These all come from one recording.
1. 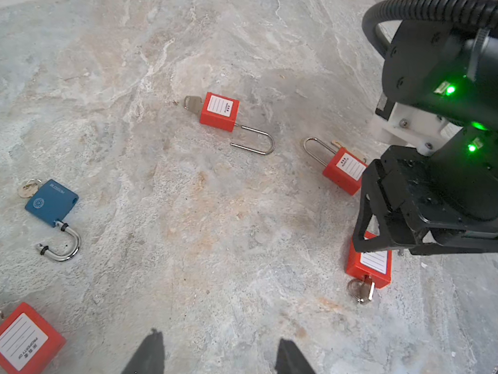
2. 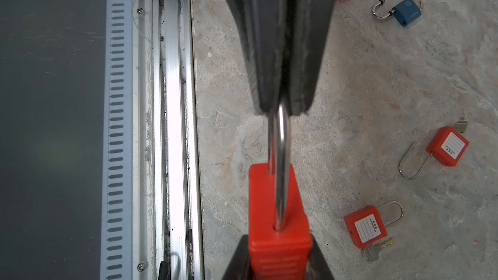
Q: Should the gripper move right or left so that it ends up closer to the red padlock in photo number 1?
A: right
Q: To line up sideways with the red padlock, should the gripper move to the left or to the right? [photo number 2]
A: right
